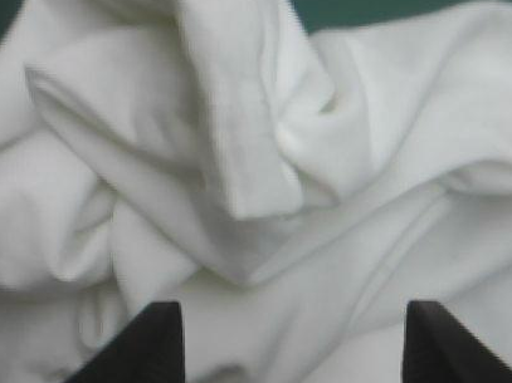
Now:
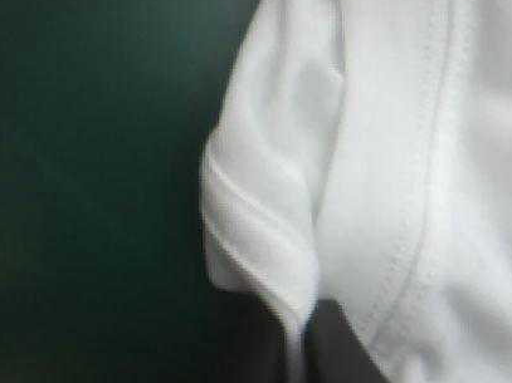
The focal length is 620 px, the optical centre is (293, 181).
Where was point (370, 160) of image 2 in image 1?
out of view
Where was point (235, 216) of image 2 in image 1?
out of view
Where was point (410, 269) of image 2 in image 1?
out of view
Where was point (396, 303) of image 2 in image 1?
out of view
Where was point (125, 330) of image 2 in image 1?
out of view
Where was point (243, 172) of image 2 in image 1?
out of view
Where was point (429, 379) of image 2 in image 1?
out of view
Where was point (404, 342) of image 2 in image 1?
out of view
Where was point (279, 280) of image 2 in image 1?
out of view
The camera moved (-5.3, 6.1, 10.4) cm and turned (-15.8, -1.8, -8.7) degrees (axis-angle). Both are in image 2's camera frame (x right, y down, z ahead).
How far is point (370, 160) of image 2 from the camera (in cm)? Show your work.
Same point in image 1: out of view, so can't triangulate
Estimated depth ≈ 11.7 cm
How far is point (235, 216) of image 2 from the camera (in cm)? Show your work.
Same point in image 1: out of view, so can't triangulate
Estimated depth ≈ 11.1 cm
